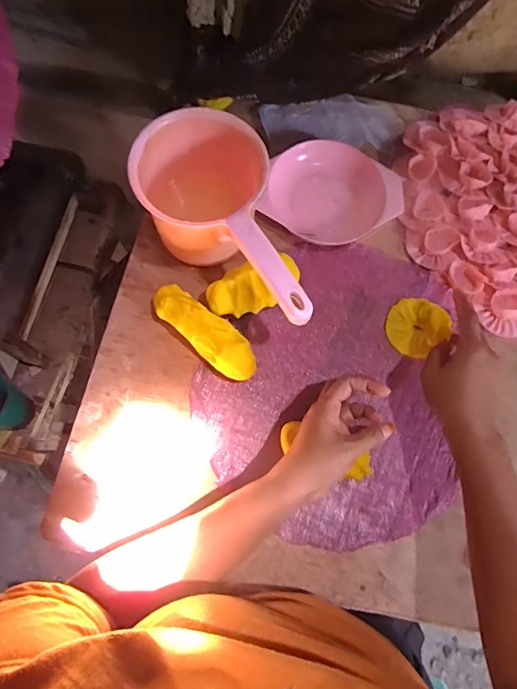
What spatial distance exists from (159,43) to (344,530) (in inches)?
31.29

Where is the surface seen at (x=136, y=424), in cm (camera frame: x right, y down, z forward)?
(-13.6, 8.9, 51.6)

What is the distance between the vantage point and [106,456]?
0.508 m

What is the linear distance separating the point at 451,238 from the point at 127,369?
0.433 meters

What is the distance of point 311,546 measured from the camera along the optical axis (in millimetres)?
493

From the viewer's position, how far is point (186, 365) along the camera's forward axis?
21.18 inches

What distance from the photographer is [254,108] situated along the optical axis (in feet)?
2.102

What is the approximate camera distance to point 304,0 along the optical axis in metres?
0.579

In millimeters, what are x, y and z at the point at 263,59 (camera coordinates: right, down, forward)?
(7, -392, 637)

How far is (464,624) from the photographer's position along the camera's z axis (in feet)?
1.589

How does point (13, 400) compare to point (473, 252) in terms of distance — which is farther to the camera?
point (13, 400)

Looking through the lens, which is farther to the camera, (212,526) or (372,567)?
(372,567)

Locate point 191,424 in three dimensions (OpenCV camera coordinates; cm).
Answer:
(-7.5, 8.9, 51.8)

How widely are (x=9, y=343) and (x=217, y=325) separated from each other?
342mm

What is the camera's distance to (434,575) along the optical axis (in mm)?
494

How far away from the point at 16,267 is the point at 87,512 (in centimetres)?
35.6

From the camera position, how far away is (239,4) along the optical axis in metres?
0.603

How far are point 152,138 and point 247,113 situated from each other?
0.204 m

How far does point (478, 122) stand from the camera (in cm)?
63.7

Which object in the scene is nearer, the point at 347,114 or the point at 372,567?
the point at 372,567

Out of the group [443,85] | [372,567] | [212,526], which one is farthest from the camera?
[443,85]

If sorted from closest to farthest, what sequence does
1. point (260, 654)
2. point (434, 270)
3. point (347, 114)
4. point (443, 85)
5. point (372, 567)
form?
point (260, 654) < point (372, 567) < point (434, 270) < point (347, 114) < point (443, 85)

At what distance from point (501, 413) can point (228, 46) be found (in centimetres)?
61.1
